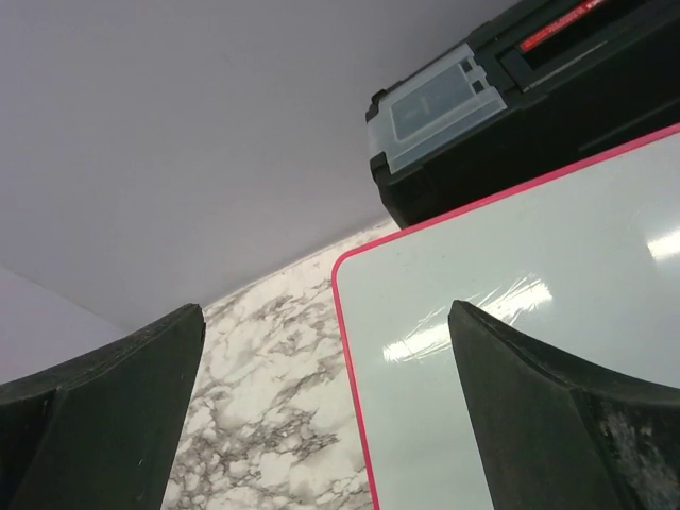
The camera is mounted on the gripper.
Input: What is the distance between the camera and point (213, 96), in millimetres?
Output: It's about 535 mm away.
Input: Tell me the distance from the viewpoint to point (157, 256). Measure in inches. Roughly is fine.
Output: Maybe 30 in.
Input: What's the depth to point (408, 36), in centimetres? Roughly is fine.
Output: 47 cm from the camera.
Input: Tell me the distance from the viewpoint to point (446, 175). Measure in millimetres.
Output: Somewhere near 341 mm.
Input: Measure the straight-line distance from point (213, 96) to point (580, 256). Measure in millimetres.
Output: roughly 464 mm
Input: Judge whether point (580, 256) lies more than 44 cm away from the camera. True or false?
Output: false
